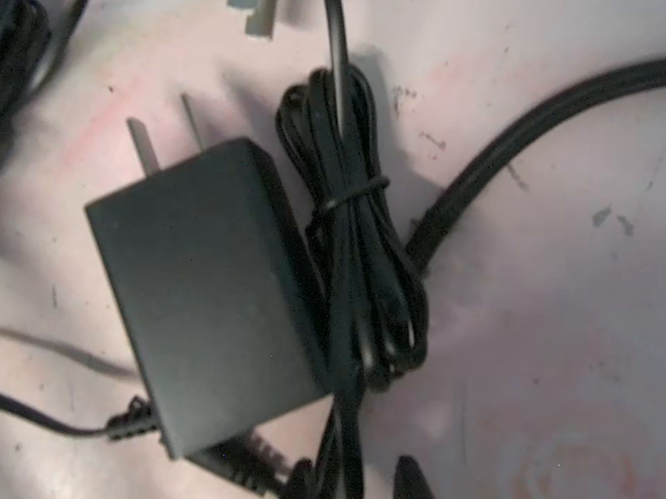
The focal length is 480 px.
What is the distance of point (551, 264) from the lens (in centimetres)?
11.0

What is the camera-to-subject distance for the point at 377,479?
11.5 centimetres

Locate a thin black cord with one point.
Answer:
(341, 440)

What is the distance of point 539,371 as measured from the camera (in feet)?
0.365

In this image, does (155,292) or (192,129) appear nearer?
(155,292)

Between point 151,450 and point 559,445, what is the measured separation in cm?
9.5

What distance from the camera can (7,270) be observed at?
0.122 m

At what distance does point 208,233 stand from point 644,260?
0.316ft

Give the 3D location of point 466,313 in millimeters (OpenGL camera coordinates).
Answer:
(31, -14, -112)

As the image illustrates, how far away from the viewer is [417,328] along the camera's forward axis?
9.9 cm

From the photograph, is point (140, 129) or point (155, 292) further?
point (140, 129)

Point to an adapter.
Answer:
(209,295)

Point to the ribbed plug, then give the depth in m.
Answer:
(239,460), 0.114 m

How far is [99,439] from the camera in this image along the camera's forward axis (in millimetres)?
120

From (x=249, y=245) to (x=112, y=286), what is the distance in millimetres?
28

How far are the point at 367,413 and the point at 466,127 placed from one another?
6.7cm

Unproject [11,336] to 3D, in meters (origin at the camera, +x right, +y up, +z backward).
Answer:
(-0.078, -0.019, -0.122)

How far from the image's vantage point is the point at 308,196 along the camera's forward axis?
0.114 m

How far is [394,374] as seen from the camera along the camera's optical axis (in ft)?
0.366
